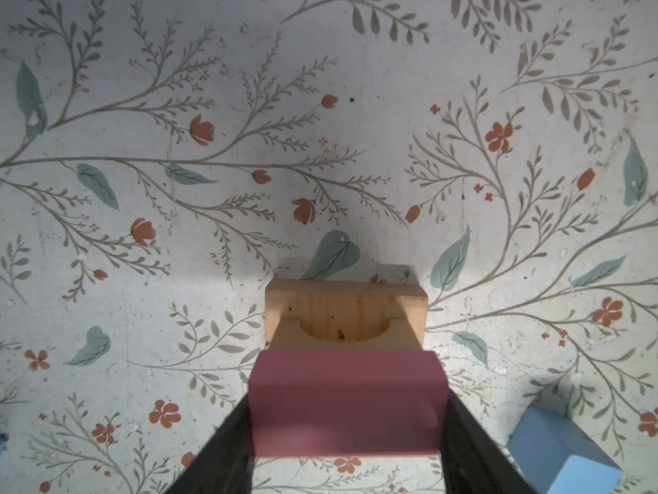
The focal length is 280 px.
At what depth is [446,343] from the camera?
0.473 feet

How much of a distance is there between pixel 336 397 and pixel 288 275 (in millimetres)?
67

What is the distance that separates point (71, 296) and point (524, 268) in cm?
22.8

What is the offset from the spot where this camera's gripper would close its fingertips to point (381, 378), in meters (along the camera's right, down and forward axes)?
(0.010, -0.013, -0.009)

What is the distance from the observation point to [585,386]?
0.146m

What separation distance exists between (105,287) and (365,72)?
158 millimetres

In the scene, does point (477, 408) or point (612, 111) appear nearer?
point (612, 111)

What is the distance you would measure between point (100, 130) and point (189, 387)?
0.125 m

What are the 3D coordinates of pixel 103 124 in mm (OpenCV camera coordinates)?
(-100, -51, 131)

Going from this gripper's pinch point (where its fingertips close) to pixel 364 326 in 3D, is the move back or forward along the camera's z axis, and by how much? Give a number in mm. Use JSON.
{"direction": "forward", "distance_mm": 34}

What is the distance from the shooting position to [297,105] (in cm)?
12.5

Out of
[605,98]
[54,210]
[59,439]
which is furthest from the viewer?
[59,439]

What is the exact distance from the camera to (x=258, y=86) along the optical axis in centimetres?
12.5

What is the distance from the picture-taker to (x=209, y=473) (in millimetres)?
64

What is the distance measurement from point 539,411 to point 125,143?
9.63 inches

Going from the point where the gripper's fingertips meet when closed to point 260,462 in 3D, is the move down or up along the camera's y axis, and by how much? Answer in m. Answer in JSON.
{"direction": "down", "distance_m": 0.065}

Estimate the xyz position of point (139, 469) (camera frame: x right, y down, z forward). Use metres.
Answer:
(-0.107, 0.119, 0.166)

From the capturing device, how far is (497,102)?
12.1 centimetres

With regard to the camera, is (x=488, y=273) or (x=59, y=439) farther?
(x=59, y=439)

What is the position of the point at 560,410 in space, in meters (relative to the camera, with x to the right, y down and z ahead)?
(0.133, 0.087, 0.149)

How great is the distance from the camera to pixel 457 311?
5.53 inches

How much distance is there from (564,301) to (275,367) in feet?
0.488

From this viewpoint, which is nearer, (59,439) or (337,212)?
(337,212)

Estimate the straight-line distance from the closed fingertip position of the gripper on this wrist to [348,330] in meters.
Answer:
0.038

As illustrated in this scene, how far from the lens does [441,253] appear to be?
0.443 ft

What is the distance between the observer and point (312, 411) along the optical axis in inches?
3.37

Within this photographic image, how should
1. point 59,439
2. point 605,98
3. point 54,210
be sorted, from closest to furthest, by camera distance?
point 605,98 < point 54,210 < point 59,439
